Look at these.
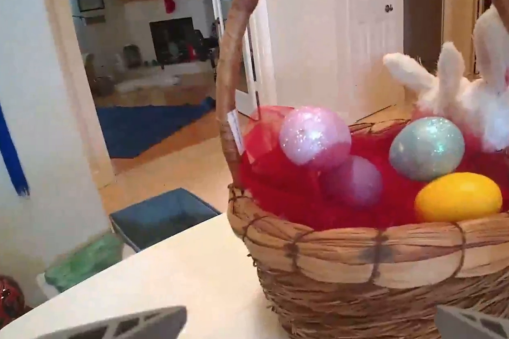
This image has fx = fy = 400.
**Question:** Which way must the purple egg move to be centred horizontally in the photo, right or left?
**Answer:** left

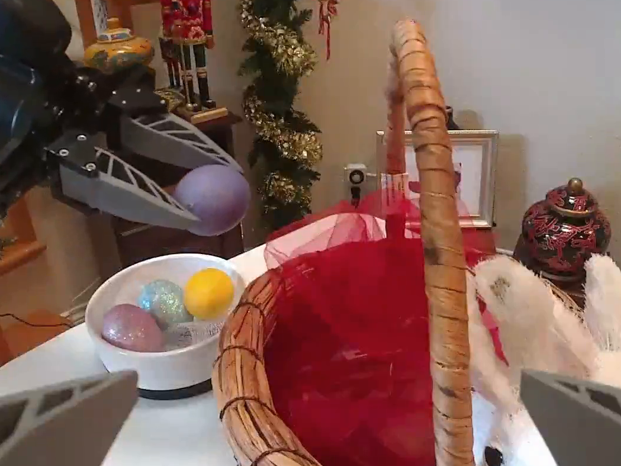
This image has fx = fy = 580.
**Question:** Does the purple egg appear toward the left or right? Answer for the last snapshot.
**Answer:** left

